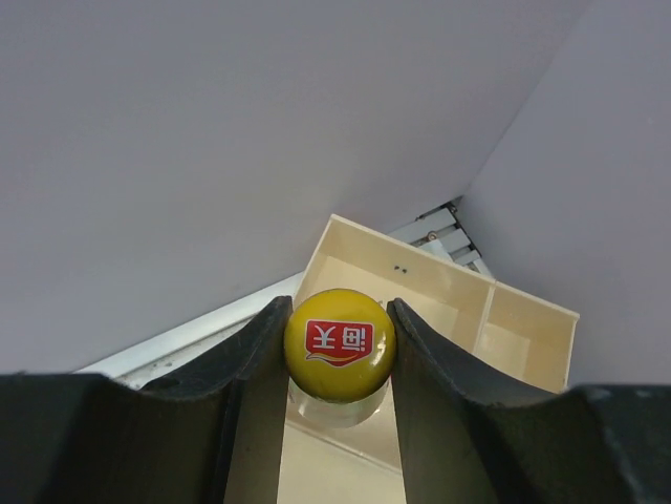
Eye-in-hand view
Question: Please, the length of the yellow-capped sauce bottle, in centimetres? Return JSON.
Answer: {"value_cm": 4.3}

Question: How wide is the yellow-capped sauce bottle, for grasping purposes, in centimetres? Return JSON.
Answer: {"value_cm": 3.0}

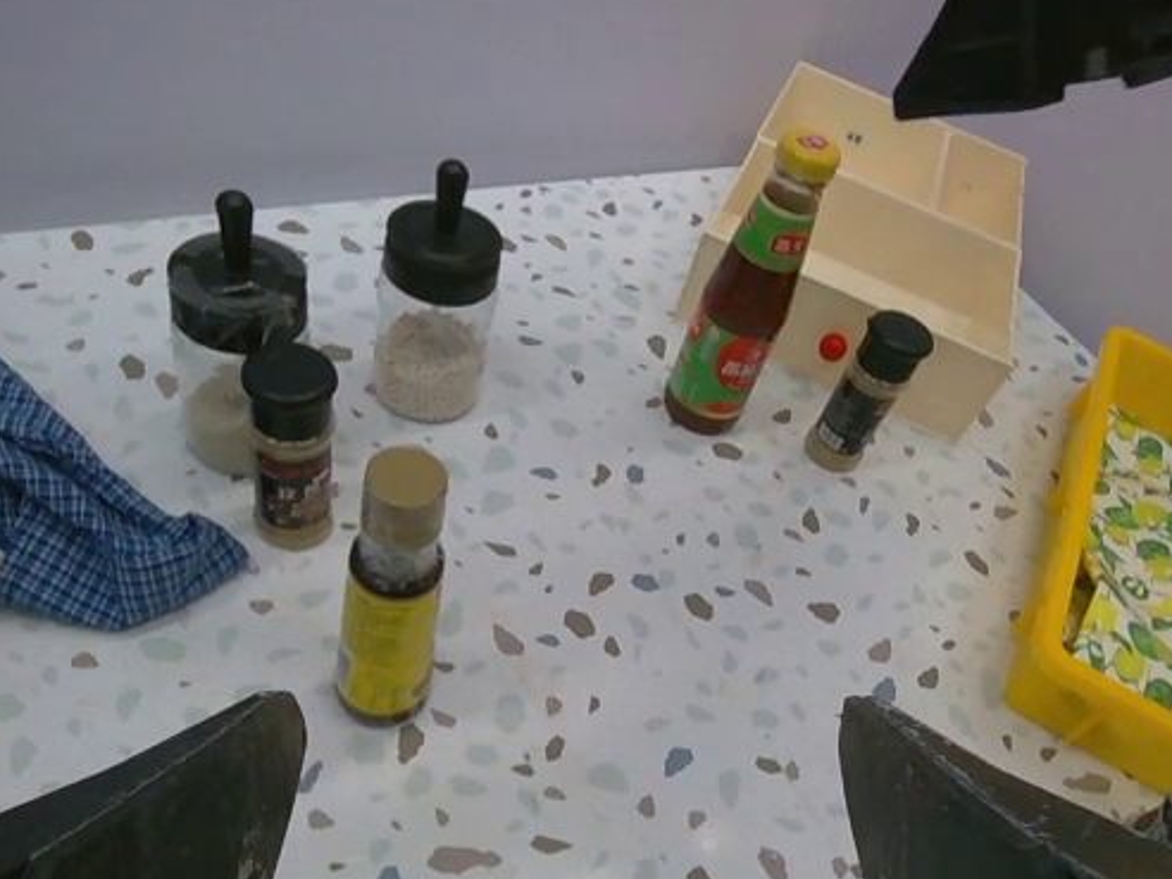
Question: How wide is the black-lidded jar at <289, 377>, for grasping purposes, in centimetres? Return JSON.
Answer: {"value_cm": 3.3}

